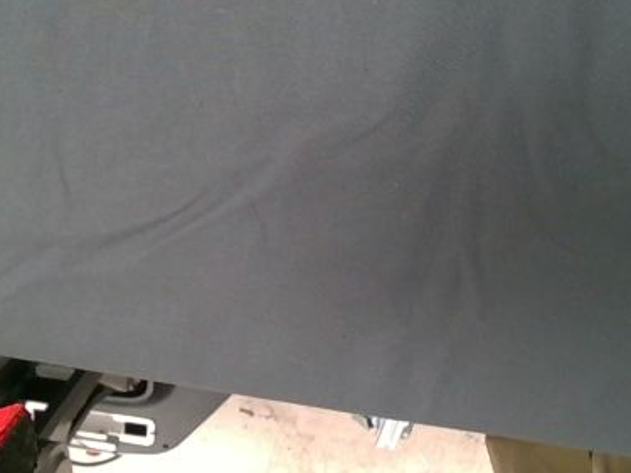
Q: distance point (332, 42) and point (532, 110)
Use cm. Just the number.
A: 7.8
Q: distance point (559, 59) and point (611, 435)
Use cm. Just the number.
A: 18.5
Q: distance point (397, 123) and point (147, 364)
Use cm. Just the number.
A: 15.9
Q: point (559, 59) or point (611, 435) nearer to camera
A: point (559, 59)
Q: So how far away from us is point (332, 42) in this picture? Use cm. Just the number.
A: 23.3
